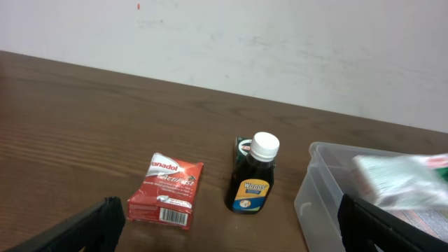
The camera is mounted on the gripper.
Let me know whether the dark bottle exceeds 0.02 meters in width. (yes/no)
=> Yes.
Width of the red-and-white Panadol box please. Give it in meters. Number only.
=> 0.062
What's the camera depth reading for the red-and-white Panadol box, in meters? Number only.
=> 0.246
